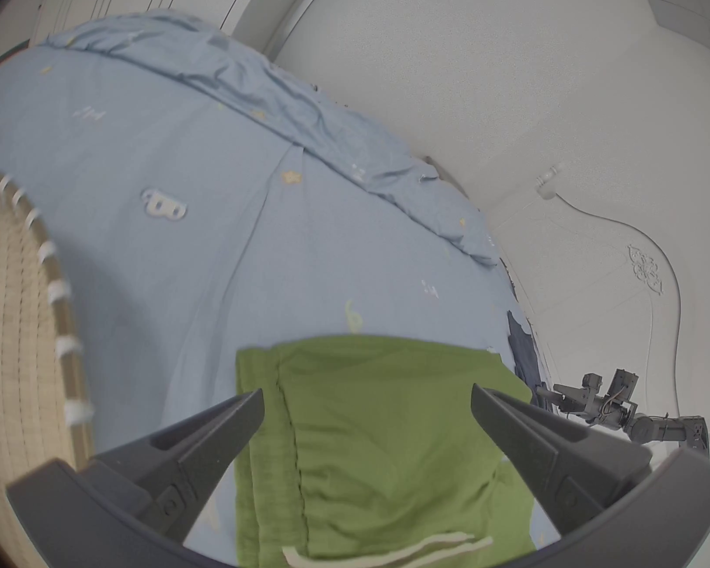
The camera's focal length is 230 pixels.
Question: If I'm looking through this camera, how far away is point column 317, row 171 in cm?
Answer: 38 centimetres.

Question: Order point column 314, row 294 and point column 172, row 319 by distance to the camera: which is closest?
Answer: Point column 172, row 319.

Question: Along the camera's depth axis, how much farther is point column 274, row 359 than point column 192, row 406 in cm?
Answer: 4 centimetres.

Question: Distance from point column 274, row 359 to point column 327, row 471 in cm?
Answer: 9 centimetres.

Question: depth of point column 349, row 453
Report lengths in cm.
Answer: 14 centimetres.

